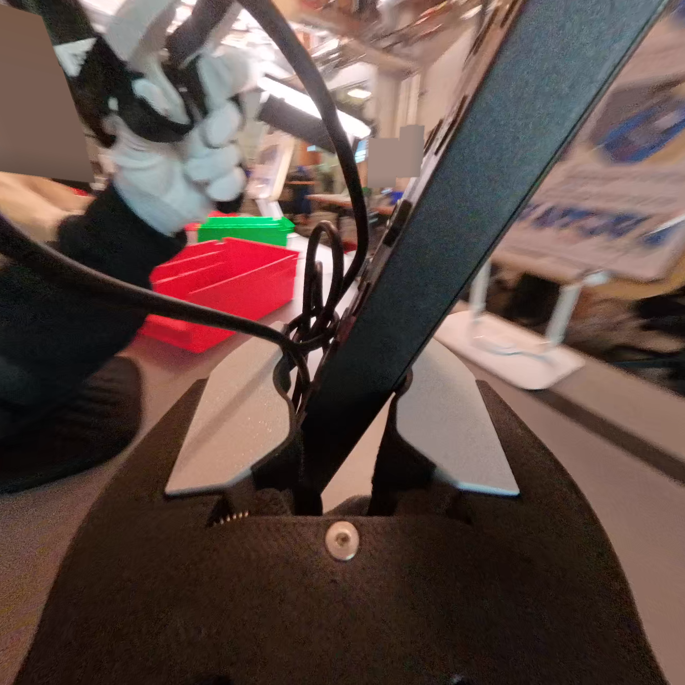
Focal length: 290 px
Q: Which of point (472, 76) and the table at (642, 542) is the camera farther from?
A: The table at (642, 542)
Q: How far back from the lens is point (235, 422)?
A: 7.7 centimeters
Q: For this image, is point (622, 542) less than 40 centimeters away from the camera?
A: Yes
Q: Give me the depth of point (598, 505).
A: 27.0 centimeters
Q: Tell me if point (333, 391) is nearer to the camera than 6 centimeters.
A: No
